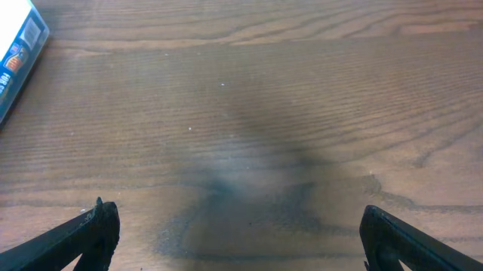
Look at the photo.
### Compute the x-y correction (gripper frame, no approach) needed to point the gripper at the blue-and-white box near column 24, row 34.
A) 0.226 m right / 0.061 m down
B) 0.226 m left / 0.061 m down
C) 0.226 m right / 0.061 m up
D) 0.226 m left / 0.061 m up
D) 0.226 m left / 0.061 m up

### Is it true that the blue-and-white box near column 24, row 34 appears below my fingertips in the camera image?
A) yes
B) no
B) no

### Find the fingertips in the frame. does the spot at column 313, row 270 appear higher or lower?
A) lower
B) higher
A) lower

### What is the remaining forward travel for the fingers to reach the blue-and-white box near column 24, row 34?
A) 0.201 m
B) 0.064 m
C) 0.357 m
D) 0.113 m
A) 0.201 m

